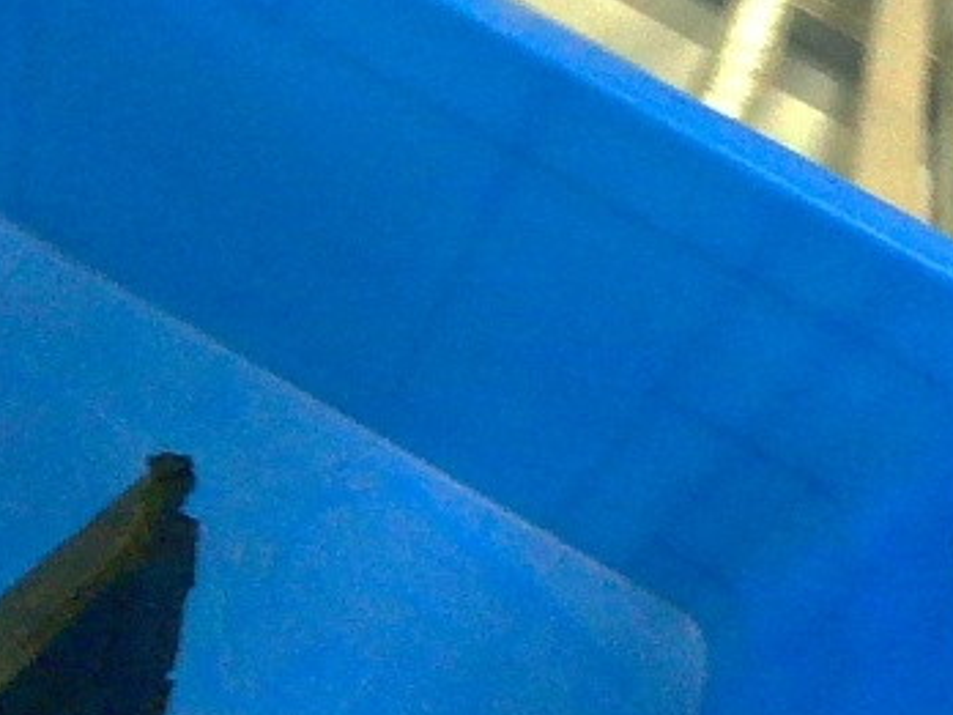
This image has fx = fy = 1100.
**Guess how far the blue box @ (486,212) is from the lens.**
Around 27.8 centimeters.

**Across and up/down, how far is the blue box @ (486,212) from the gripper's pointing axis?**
Left by 0.9 centimeters / down by 5.9 centimeters.

